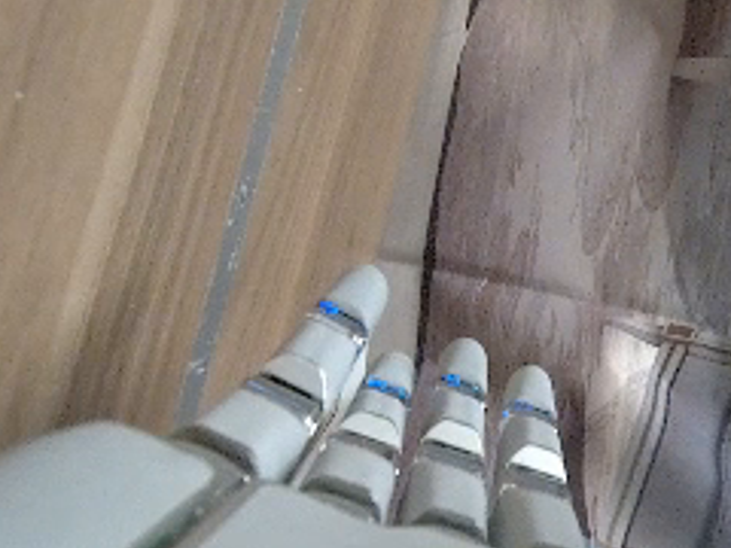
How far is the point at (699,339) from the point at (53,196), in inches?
about 17.3 in
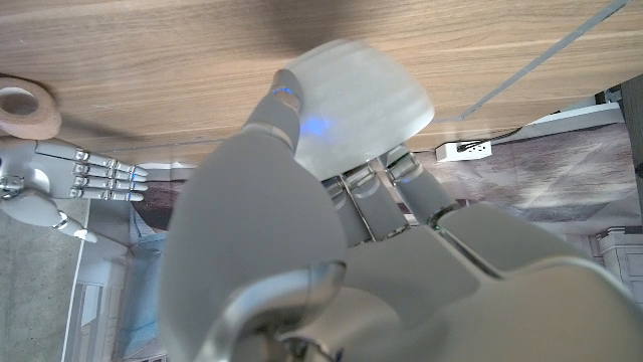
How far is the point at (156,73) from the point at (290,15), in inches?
about 7.9 in
